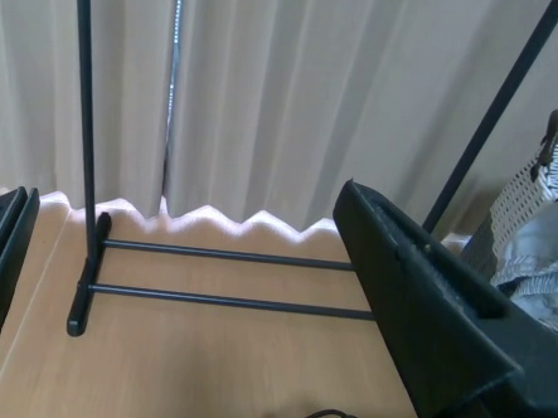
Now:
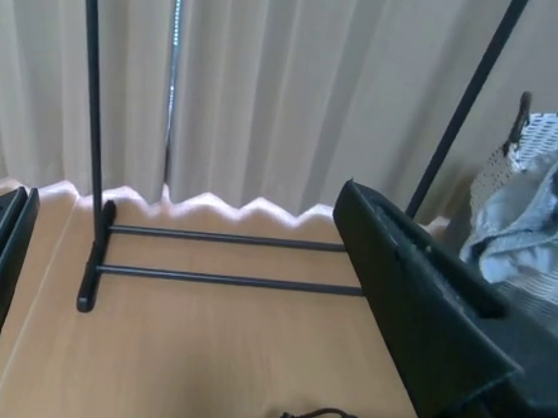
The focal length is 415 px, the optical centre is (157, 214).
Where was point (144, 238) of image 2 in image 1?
[140, 253]
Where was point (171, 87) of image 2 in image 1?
[171, 92]
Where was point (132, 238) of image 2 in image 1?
[128, 254]
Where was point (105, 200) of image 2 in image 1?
[99, 212]
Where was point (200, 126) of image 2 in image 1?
[201, 136]
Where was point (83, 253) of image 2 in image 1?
[75, 270]
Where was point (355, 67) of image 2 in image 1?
[368, 77]
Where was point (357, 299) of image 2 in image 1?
[366, 322]
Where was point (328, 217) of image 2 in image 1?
[333, 231]
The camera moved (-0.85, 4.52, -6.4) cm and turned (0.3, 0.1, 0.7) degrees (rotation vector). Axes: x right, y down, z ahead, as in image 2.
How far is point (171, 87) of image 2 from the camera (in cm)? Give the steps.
Same point in image 1: (171, 92)
Lens distortion: small
With the camera's turn undone = (171, 92) rotated by (-0.3, -0.1, -0.7) degrees = (169, 94)
Disparity in y = 94 - 87 = 7 px, too small to triangulate
Depth by eye ≈ 107.0 cm
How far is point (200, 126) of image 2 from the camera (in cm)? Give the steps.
Same point in image 1: (201, 136)
Lens distortion: small
With the camera's turn undone = (201, 136) rotated by (-0.3, -0.1, -0.7) degrees = (199, 138)
Disparity in y = 138 - 126 = 12 px
Pixels from centre = 138 - 214 = -76 px
Depth = (focal length · move down - pixels from centre · move ahead) / disparity = (415 · 4.52 - (-76) · (-6.4)) / 12 = (1875.8 - 486.4) / 12 = 1389.4 / 12 = 115.8 cm
